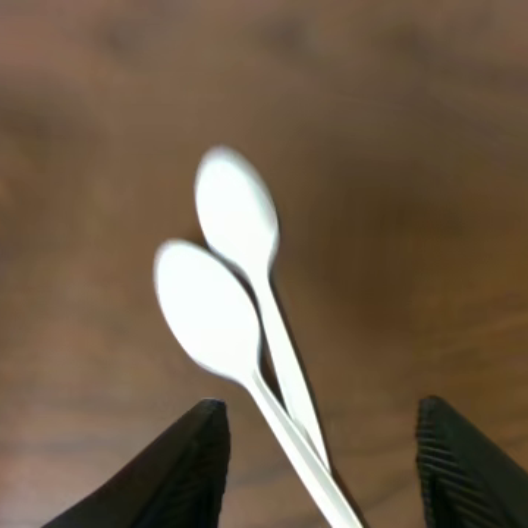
Does the spoon at pixel (232, 195) lie on the left-hand or right-hand side of the gripper?
A) left
B) right
A)
Along the tool's pointing axis, how far past the tip is the spoon at pixel (232, 195)?
A) 46.6 cm
B) 16.2 cm
C) 27.5 cm
B)
